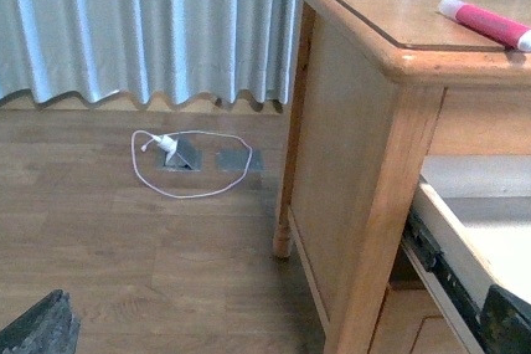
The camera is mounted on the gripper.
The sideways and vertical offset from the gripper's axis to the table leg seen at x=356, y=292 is 5.0 in right and 10.1 in down.
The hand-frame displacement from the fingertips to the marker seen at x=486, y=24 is 7.8 in right, 0.1 in up and 13.1 in forward.
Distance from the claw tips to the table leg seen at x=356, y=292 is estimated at 17.0 in.
